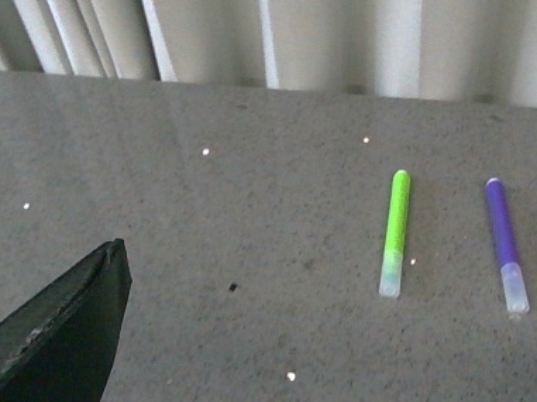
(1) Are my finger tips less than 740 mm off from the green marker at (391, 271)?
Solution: Yes
